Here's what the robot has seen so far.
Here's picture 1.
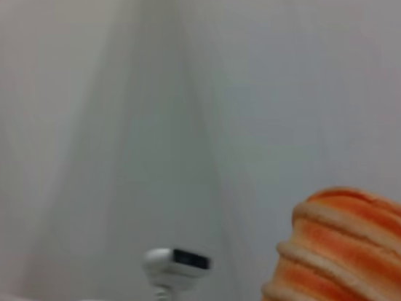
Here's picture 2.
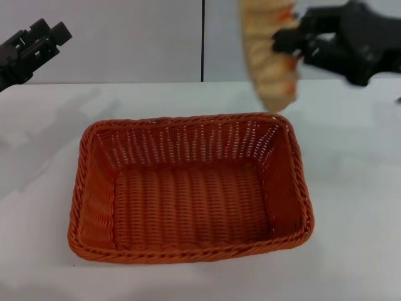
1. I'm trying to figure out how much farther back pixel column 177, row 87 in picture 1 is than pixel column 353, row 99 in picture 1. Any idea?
15.8 cm
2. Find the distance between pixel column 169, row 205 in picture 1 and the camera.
84.8 cm
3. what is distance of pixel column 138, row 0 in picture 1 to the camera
86.3 cm
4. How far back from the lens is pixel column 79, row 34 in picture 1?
87.9 cm
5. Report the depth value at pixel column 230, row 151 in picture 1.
85.3 cm
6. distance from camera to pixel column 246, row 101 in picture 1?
82.7 cm
